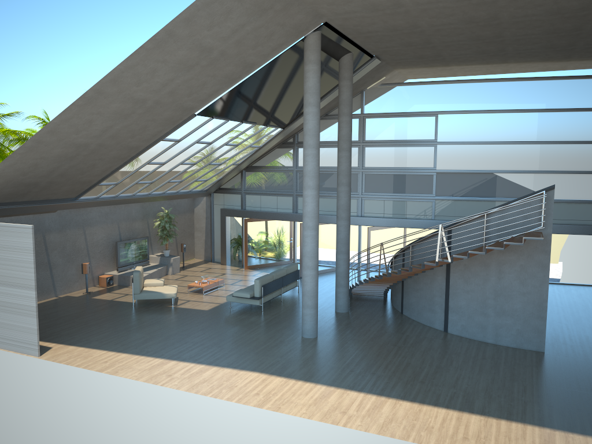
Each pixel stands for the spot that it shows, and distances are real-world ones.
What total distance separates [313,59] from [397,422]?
7566 mm

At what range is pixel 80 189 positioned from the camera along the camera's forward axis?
14038 mm

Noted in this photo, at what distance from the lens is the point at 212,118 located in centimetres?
1332

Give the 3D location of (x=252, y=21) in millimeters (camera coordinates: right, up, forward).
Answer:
(-822, 3785, 9658)

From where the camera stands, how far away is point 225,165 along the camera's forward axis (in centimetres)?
1823

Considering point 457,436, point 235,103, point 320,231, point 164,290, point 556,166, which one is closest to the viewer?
point 457,436

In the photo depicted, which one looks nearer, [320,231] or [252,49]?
[252,49]

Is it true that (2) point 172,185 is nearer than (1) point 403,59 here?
No

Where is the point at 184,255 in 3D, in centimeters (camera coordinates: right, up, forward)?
(-463, -138, 2133)

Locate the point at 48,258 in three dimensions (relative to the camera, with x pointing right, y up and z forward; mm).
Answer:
(-7347, -1089, 15205)

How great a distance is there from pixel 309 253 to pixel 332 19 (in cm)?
514

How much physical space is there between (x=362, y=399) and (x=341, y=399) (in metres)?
0.36

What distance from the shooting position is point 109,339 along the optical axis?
11816 millimetres

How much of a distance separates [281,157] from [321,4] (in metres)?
9.28

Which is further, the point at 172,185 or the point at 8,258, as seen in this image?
the point at 172,185

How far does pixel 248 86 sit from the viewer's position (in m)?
12.4

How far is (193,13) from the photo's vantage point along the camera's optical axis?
8552 millimetres

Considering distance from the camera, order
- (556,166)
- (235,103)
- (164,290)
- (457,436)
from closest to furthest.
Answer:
(457,436) < (235,103) < (164,290) < (556,166)

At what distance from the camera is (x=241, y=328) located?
41.4 ft

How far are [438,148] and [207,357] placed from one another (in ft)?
33.3

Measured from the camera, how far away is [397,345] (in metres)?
11.5

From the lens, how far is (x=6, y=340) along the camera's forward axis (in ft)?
36.2

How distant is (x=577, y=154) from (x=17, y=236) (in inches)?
601
